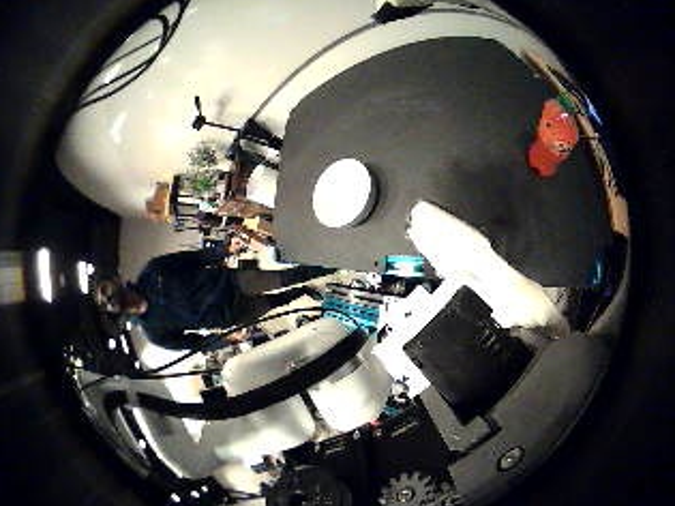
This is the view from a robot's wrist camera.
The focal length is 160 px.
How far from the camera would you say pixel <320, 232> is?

Around 21.4 in.

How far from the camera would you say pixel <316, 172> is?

Around 22.5 in.

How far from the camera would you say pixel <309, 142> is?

Around 24.0 in.

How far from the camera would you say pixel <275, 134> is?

Around 40.1 in.

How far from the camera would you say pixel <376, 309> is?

Around 20.0 in.

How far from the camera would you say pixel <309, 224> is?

Around 22.8 in.

